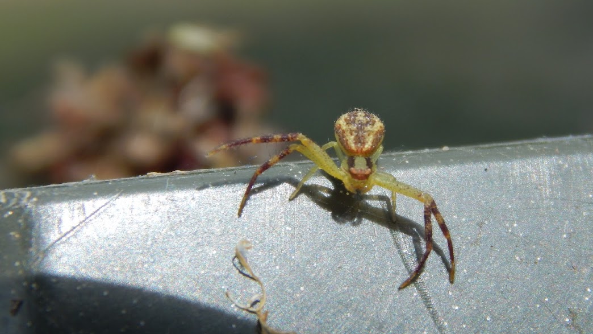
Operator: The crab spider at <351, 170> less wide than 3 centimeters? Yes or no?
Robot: yes
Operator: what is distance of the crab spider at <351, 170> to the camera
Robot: 3.8 centimeters
